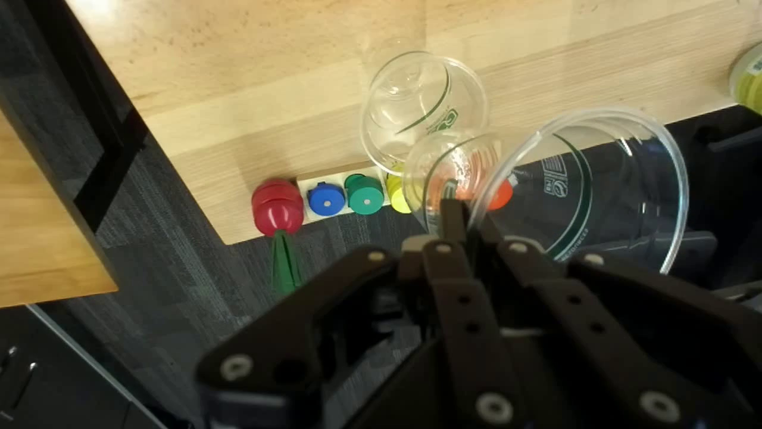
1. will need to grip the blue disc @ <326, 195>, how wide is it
3.7cm
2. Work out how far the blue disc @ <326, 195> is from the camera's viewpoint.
44.1cm
